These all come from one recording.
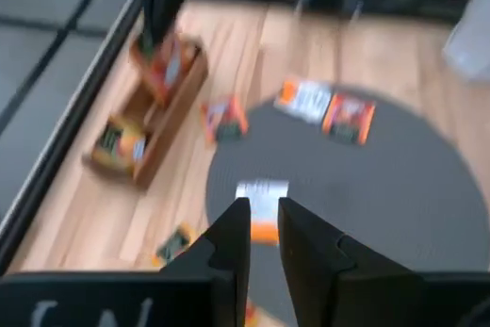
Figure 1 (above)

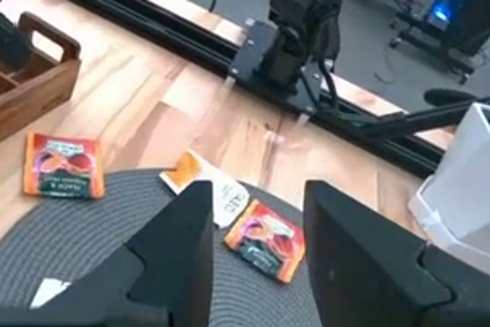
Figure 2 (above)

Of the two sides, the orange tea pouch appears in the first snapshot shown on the right.
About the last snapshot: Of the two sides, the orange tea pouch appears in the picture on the left.
